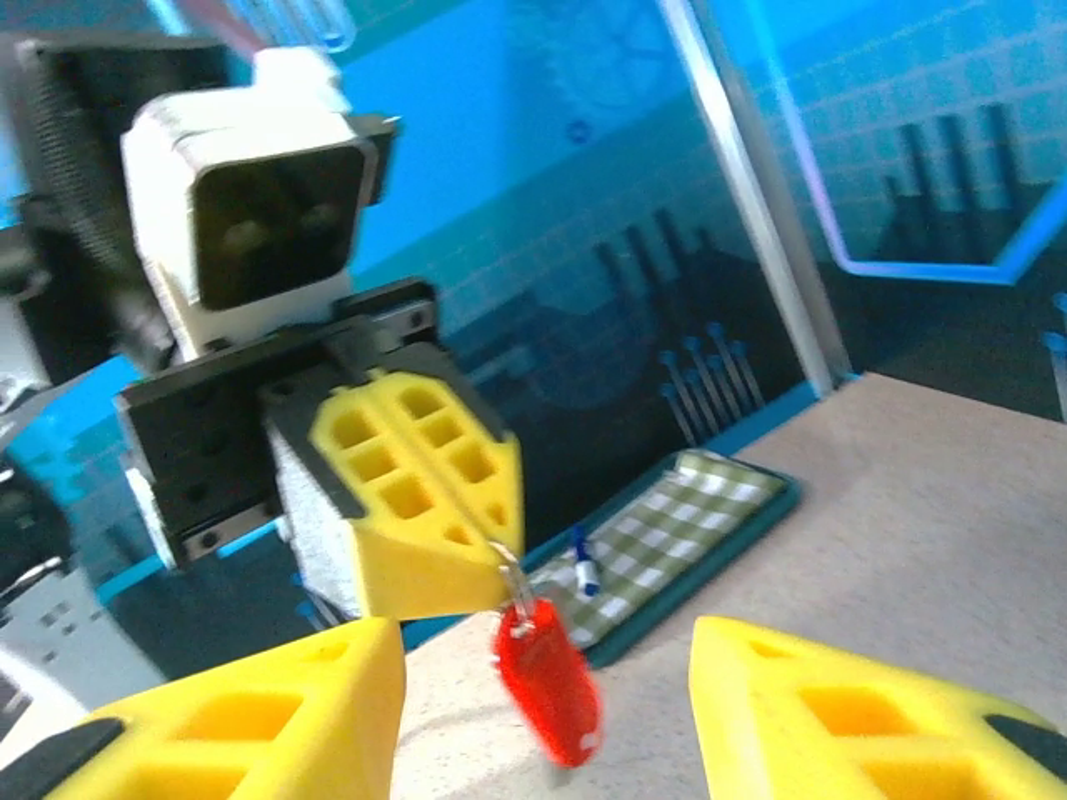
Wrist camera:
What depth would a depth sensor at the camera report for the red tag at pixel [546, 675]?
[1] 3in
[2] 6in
[2]
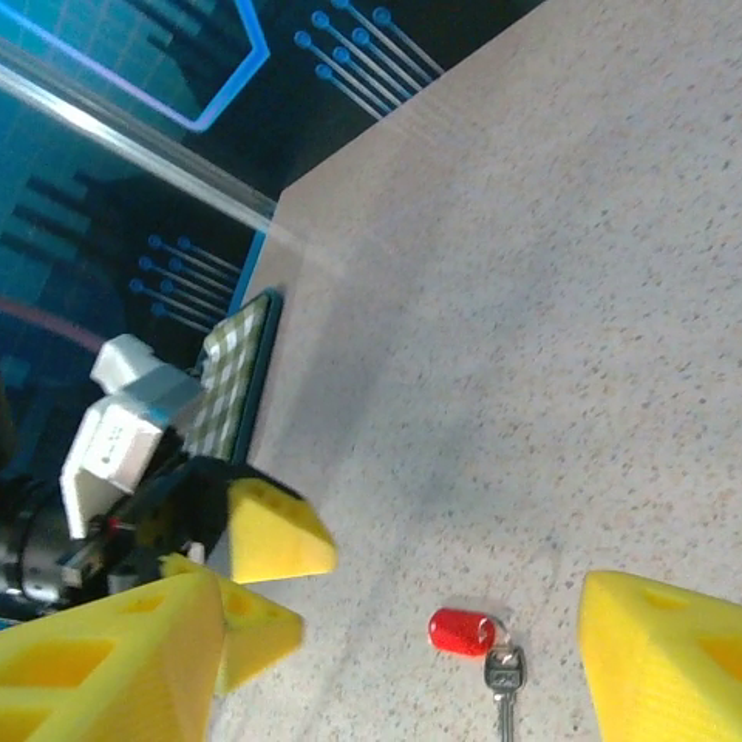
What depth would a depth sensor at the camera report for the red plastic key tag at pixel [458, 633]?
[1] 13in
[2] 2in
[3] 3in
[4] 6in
[1]
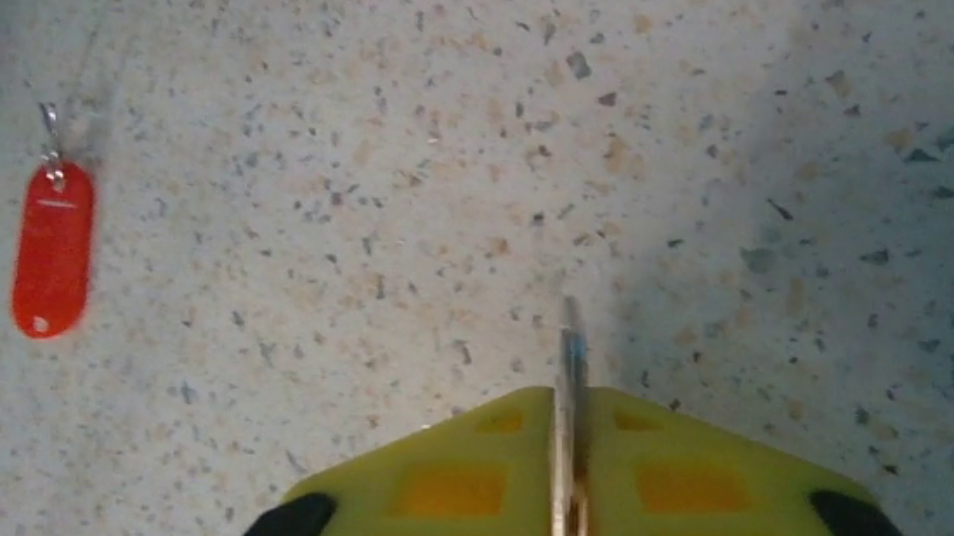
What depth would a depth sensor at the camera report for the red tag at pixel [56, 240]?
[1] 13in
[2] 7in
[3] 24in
[2]
